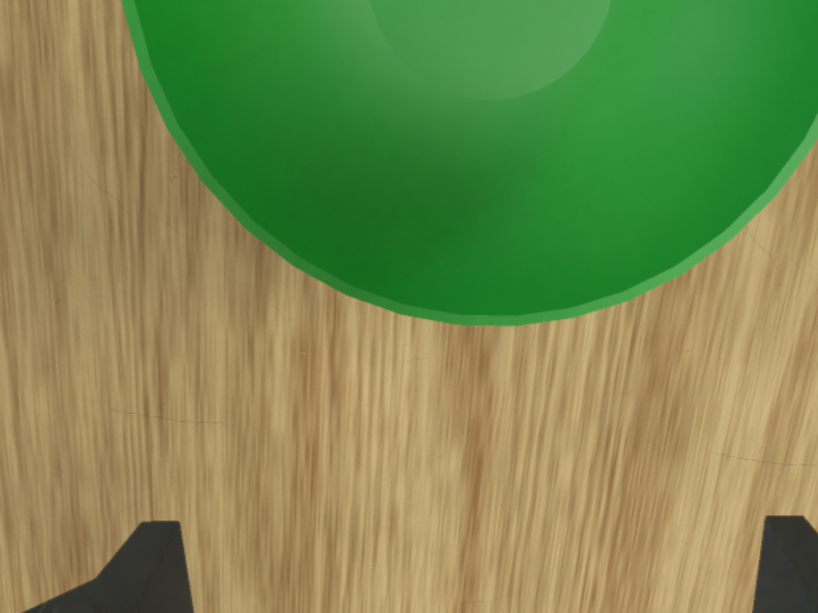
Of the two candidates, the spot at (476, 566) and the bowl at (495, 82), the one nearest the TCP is the bowl.
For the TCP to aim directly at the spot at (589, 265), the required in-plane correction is 1.3 in right and 0.1 in up.
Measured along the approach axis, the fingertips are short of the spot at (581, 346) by 6.3 in.
